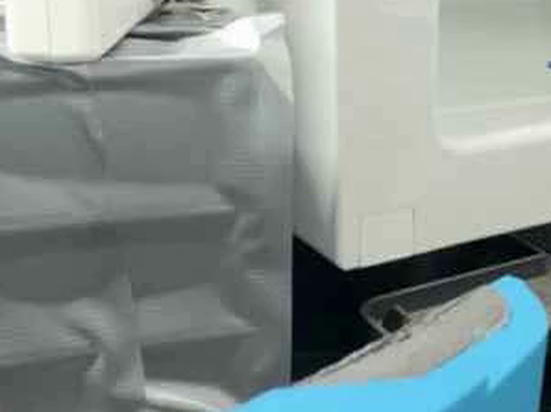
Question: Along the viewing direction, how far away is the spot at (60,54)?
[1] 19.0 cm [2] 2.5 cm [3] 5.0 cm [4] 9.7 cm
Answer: [1]

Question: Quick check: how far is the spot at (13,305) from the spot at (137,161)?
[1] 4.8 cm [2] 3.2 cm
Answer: [1]

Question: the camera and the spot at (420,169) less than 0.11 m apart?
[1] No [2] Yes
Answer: [1]

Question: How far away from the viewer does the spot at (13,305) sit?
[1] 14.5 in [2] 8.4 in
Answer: [2]

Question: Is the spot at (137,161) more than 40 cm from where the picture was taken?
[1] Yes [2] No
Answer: [2]

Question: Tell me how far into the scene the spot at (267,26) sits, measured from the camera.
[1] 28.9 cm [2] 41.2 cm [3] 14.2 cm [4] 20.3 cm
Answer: [4]

